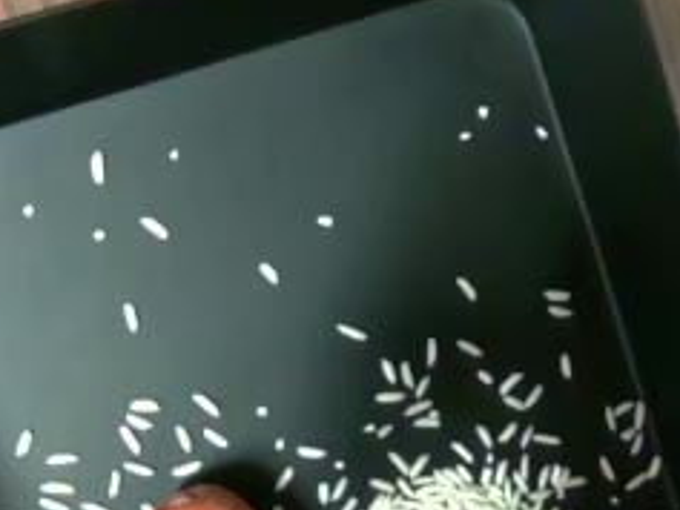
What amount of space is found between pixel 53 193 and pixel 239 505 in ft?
0.263

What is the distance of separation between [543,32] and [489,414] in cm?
9.4

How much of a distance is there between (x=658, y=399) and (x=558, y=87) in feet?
0.273

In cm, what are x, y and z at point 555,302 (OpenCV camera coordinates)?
(5.5, 1.2, 23.2)

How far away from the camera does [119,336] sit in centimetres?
21.9

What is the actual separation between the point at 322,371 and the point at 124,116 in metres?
0.073

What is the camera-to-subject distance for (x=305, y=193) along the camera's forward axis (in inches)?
8.82

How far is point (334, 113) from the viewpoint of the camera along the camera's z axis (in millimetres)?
225

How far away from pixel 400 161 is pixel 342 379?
5.4 centimetres

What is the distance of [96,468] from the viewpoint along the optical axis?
0.218 meters

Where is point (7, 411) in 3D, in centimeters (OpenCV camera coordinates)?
(-7.3, 3.5, 21.6)

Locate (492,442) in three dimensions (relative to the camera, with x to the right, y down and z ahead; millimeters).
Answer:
(38, 47, 229)

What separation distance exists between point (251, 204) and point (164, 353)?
4.0 centimetres

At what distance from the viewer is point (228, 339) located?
0.222 m

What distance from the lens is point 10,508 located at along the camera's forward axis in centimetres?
21.6

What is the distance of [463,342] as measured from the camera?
22.8 cm

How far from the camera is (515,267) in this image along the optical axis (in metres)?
0.230

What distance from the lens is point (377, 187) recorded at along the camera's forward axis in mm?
226
